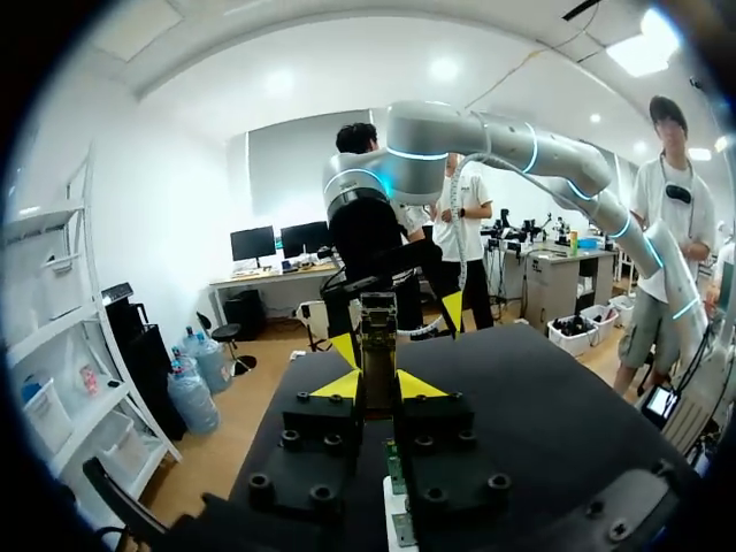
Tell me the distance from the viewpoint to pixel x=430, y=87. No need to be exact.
2.0 m
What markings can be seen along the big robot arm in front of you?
It has glowing light-blue rings around its joints.
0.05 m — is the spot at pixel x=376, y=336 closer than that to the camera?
nope
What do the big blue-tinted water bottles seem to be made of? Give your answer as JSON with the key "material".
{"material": "plastic"}
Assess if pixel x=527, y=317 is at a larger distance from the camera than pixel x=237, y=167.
nope
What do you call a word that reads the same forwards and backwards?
A palindrome
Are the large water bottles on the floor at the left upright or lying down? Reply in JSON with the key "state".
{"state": "upright"}
